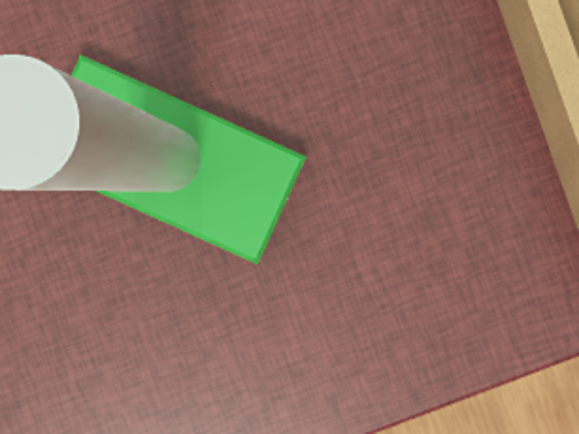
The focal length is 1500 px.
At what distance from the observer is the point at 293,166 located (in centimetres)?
68.1

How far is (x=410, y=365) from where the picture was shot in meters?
0.697

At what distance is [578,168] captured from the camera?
0.640m

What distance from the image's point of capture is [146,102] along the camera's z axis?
2.236ft

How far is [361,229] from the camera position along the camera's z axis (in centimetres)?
69.6

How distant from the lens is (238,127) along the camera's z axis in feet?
2.239
